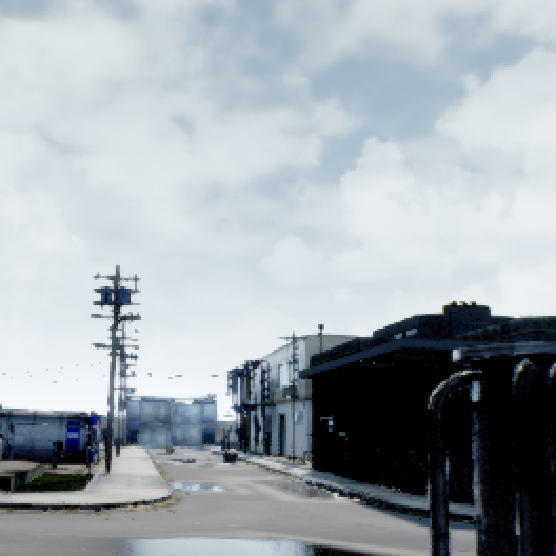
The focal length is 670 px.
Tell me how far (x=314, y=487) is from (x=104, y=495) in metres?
13.2

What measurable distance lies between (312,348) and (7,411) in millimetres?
25616

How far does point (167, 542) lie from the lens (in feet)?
46.0

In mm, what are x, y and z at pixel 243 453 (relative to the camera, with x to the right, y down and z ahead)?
(-3724, 17488, 65820)

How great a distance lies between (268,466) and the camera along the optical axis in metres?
44.1

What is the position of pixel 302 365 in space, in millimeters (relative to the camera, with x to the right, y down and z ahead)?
(1551, 7295, 55701)

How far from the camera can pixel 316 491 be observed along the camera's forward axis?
29080 mm

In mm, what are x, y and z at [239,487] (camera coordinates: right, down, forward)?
(-1816, 9198, 28980)

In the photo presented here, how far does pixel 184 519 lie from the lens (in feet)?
58.5

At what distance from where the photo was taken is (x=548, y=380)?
480cm

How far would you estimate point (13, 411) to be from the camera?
37.2 meters

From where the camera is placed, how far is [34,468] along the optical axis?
81.8 feet

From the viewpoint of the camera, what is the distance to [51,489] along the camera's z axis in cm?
2140

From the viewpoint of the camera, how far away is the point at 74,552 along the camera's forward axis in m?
12.1
